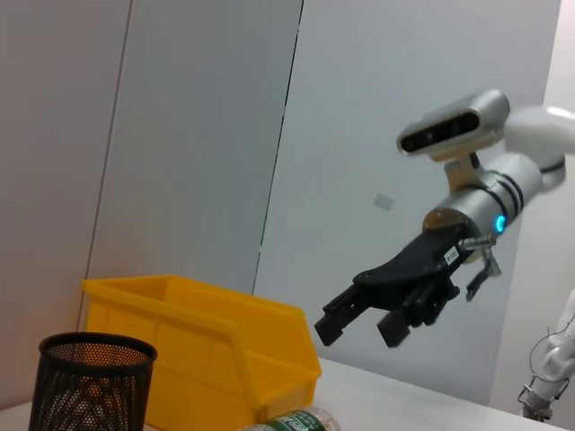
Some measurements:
What's the difference between how far pixel (x=541, y=385) is and how far pixel (x=57, y=327) is from the camera?

125.3 cm.

I'd like the distance from the camera to pixel (x=90, y=409).

36.3 cm.

Could you estimate how far pixel (x=236, y=82) is from the camera?

77.5 cm.

Depth to pixel (x=377, y=163), please.

87.5 cm.

What's the distance from my viewpoint to pixel (x=508, y=71)?

81.4 cm.

